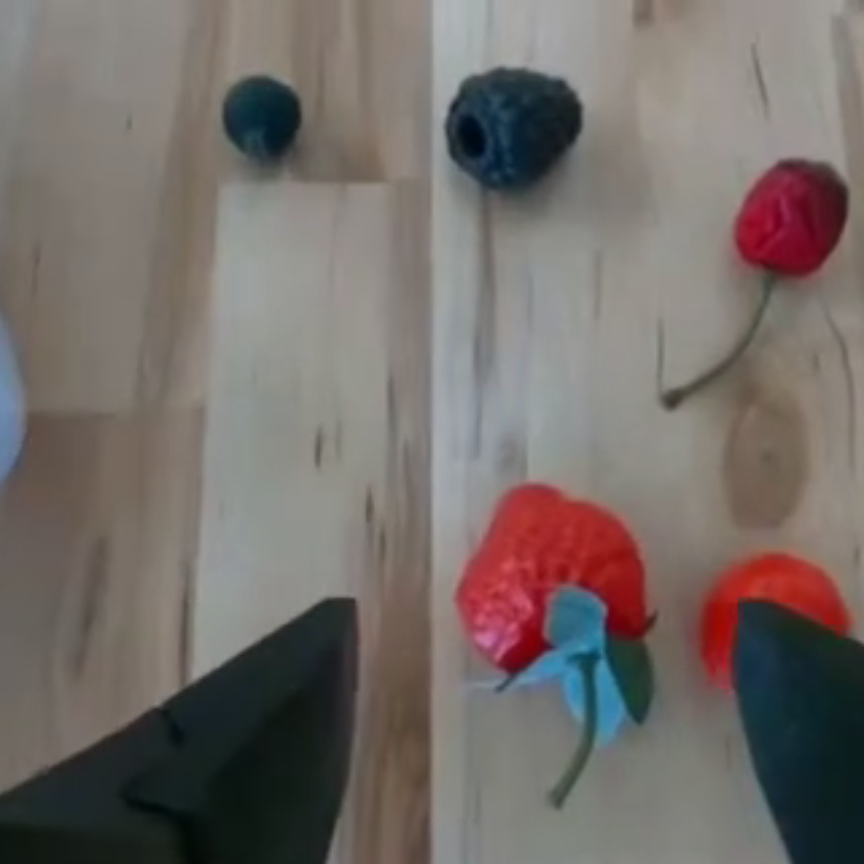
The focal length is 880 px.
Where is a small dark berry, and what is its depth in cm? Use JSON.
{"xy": [259, 106], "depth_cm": 17.2}
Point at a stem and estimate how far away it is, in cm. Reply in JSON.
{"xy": [690, 388], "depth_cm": 17.4}
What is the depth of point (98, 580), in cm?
16.3
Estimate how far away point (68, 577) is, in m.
0.163
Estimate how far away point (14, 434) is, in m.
0.155
